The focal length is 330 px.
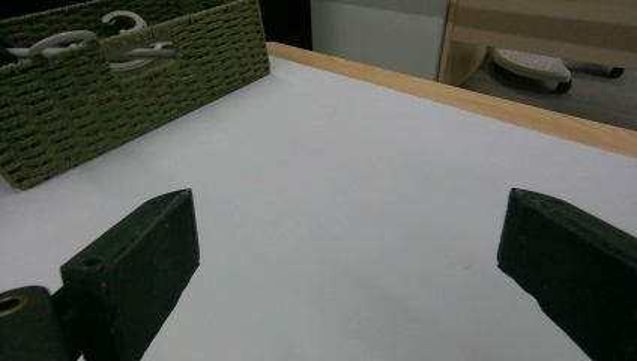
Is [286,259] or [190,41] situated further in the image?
[190,41]

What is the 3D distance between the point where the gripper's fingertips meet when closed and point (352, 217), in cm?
18.9

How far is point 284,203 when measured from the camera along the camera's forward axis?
0.318 meters

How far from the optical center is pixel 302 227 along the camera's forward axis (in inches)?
11.56

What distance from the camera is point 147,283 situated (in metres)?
0.069

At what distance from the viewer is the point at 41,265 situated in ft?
0.925

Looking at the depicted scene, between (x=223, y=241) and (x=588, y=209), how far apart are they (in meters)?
0.321

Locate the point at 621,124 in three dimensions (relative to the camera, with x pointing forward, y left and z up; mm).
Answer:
(1333, -1246, 230)

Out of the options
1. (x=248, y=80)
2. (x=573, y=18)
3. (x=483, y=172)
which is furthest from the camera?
(x=573, y=18)

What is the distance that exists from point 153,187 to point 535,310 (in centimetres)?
35.9

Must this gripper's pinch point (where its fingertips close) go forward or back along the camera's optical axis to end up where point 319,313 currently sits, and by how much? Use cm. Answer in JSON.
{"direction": "forward", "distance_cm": 12.1}

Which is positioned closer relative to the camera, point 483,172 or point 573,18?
point 483,172

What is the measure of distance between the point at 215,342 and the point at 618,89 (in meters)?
2.050

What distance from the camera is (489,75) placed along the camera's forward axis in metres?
1.733

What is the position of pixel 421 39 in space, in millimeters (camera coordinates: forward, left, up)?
(1417, -451, 611)

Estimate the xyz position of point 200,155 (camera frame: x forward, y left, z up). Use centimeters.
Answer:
(38.8, 14.0, 2.9)

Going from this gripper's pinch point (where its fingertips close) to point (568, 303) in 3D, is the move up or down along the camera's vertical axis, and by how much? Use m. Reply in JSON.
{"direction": "down", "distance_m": 0.021}

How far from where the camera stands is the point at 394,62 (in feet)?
5.073

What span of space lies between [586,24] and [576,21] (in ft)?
0.106

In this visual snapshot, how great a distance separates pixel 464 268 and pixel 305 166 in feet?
0.612

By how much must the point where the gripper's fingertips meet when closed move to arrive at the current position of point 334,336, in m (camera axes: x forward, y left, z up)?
(0.108, -0.002, -0.099)

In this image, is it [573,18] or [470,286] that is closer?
[470,286]

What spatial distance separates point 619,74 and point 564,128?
5.836ft

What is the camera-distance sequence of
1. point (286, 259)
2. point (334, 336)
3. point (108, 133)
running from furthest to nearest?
point (108, 133)
point (286, 259)
point (334, 336)

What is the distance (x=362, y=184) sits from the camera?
1.084 ft

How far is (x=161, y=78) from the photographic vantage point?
16.61 inches

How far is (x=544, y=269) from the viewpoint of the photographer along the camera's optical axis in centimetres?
7.8
